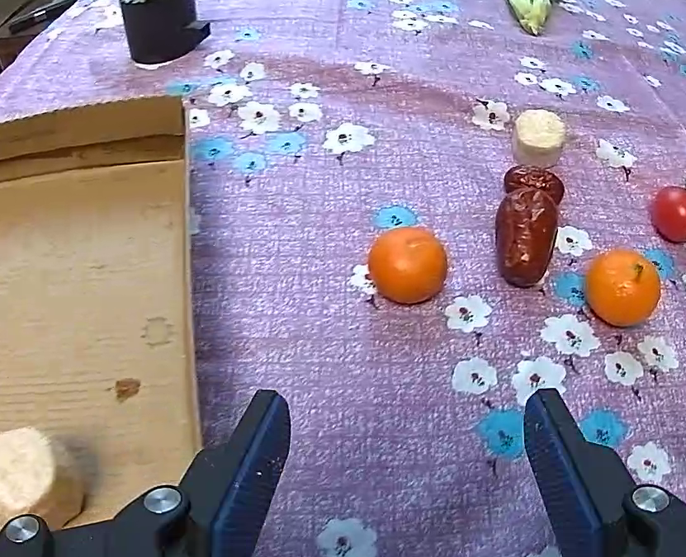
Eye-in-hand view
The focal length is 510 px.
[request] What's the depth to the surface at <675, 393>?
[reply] 19.0 cm
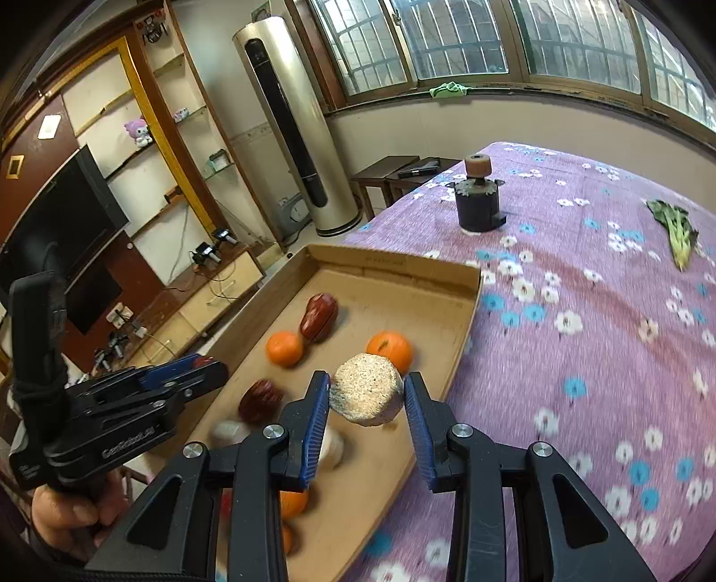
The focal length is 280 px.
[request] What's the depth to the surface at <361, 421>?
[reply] 11.2 cm
